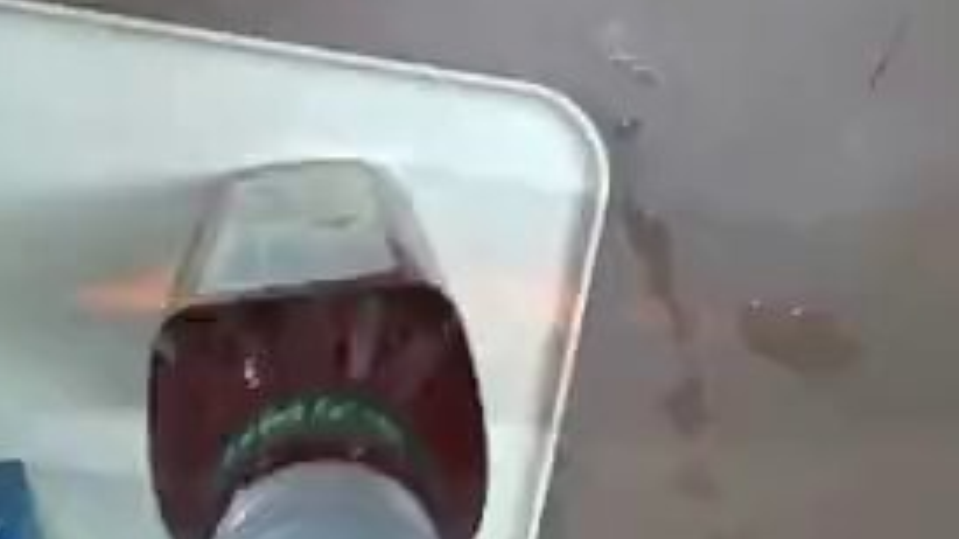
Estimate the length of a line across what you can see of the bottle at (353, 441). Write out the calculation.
Actual span ~ 7.0 cm
Opposite edges: (152, 441), (484, 441)
Apparent span = 484 - 152 = 332 px
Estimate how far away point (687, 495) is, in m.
0.484
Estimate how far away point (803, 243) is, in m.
0.467
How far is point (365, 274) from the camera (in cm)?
29.7
